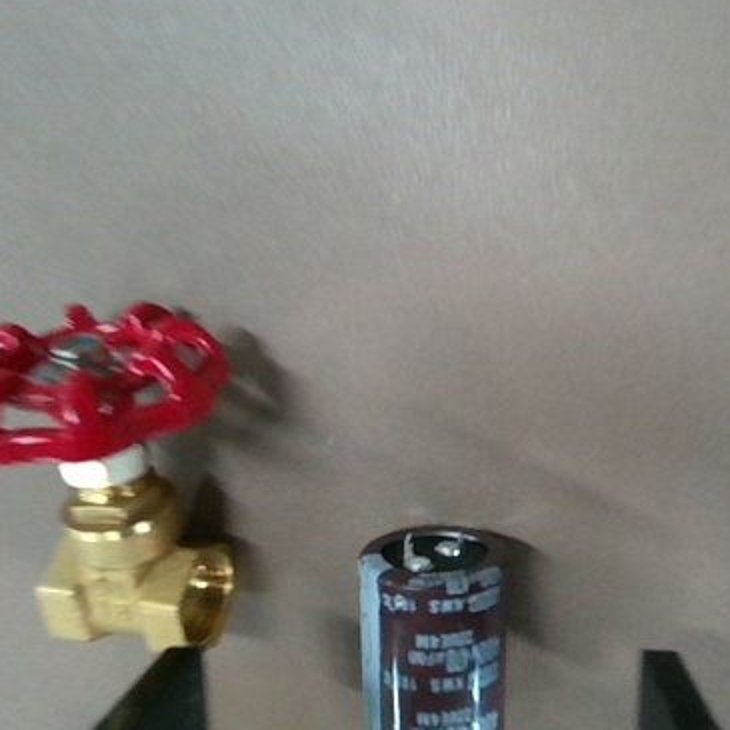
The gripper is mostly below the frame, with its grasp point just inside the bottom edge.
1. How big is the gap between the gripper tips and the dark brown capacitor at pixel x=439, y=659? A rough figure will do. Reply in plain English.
Looks like 2 centimeters.
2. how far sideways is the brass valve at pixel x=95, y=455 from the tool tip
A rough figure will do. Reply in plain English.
Looks like 5 centimeters to the left.
